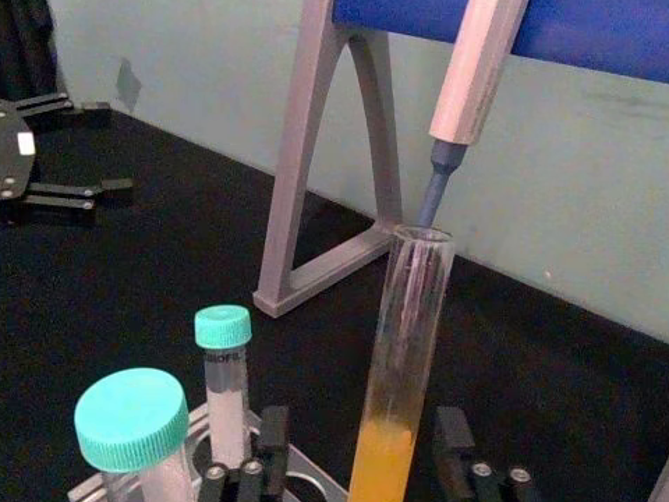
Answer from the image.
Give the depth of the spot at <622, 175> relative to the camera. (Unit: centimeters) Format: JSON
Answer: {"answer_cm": 37.7}
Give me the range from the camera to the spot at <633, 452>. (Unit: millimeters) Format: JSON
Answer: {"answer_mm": 310}
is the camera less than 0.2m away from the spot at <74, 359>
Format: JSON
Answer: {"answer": false}
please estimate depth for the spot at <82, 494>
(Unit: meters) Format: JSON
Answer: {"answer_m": 0.195}
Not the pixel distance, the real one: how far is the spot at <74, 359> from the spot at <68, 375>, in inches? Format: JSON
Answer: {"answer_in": 0.6}
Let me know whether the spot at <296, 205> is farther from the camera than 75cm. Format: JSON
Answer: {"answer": false}
